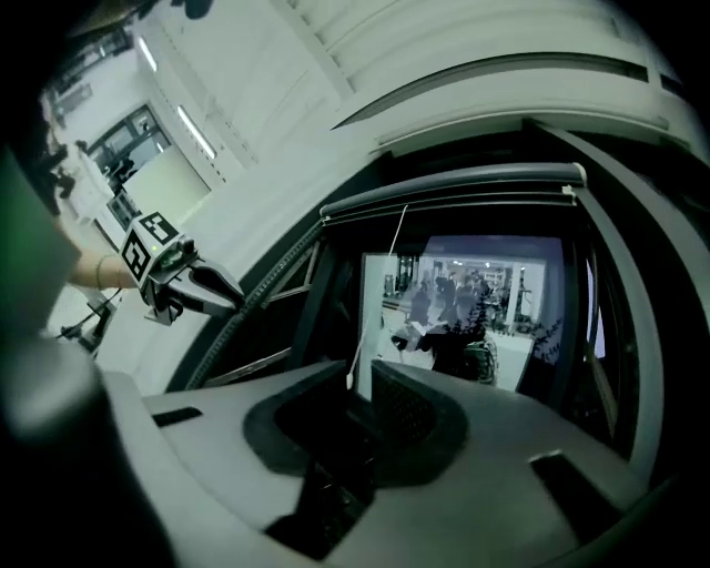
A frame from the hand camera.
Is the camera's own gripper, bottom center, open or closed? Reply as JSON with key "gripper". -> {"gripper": "open"}
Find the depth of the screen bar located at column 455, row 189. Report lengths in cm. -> 27.1 cm.
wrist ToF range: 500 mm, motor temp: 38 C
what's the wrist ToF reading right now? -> 500 mm
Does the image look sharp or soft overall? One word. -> Soft
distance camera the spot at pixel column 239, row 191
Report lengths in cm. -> 41.1 cm.
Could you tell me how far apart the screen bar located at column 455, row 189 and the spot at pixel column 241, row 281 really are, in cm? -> 57.8 cm.
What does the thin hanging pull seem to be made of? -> Thin cord or string
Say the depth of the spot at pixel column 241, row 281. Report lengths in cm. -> 43.4 cm.
